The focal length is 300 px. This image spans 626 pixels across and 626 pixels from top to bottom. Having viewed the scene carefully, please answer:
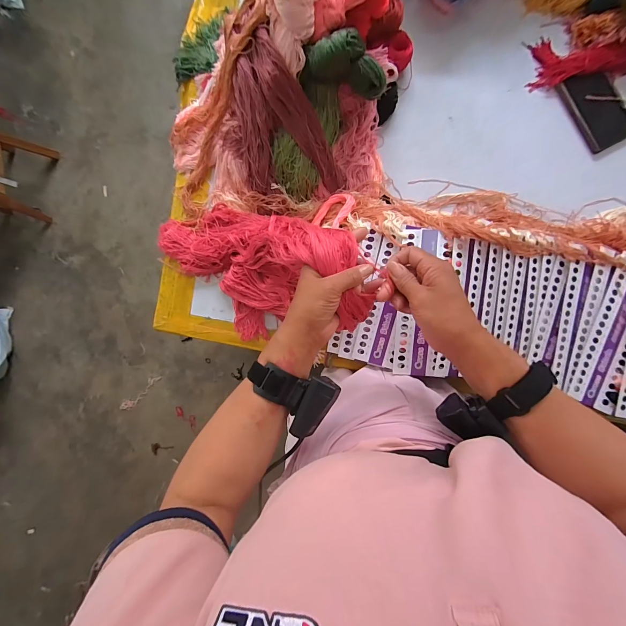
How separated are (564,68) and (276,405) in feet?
2.495

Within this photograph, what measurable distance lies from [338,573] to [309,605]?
0.020 metres

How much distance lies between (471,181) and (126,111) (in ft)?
4.972

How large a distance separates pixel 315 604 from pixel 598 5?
3.008 ft

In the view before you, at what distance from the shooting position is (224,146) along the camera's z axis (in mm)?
580

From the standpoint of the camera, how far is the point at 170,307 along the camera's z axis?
0.664 m

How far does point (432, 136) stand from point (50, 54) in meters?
1.855

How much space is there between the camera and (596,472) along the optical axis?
260 millimetres

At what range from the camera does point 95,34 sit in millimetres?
1399

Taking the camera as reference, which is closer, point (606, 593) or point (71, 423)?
point (606, 593)

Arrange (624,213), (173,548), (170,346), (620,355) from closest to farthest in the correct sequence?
(173,548), (620,355), (624,213), (170,346)

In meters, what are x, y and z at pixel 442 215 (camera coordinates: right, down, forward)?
(0.250, -0.189, 0.583)

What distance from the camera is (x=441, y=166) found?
0.602m

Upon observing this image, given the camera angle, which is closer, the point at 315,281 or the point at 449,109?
the point at 315,281

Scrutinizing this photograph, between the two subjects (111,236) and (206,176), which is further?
(111,236)

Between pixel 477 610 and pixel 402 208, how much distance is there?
53.2 centimetres

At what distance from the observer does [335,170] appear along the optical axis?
56.1 centimetres

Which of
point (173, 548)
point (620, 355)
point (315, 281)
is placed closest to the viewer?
point (173, 548)

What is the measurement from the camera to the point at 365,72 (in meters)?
0.464

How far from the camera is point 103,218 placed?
1413mm

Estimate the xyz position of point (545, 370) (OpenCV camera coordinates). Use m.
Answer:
(0.223, 0.055, 0.290)

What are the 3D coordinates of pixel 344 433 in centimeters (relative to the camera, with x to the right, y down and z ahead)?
(3.7, 14.1, 35.2)

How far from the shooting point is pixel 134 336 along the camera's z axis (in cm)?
140.0
